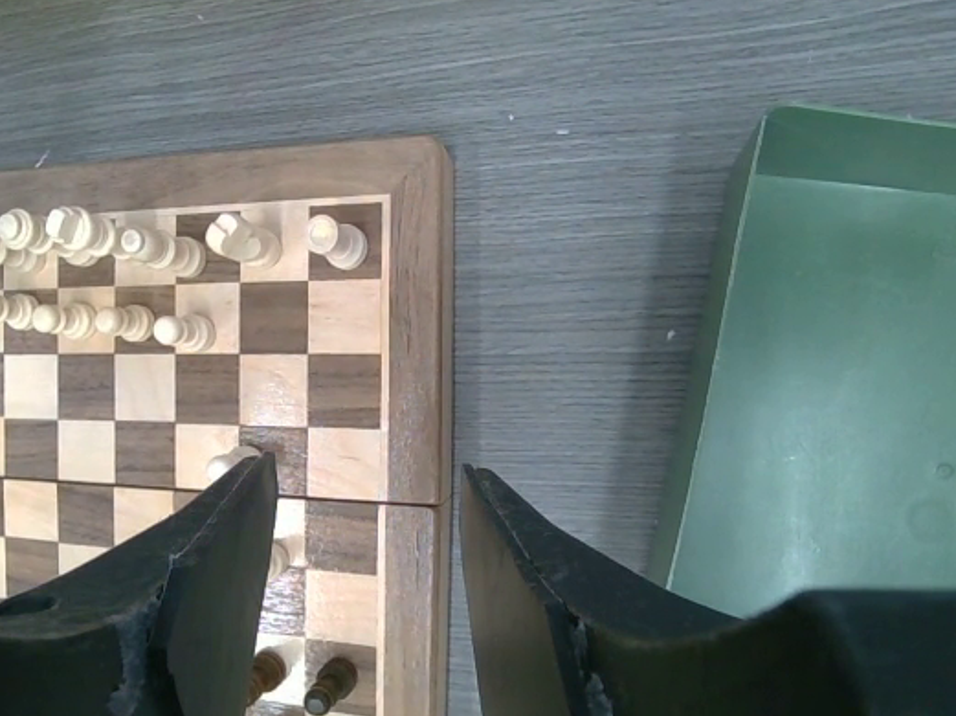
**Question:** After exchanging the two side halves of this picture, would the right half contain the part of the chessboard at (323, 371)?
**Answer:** yes

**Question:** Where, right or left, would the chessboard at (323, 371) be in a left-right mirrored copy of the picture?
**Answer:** right

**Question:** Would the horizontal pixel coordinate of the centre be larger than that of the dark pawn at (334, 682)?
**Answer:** yes

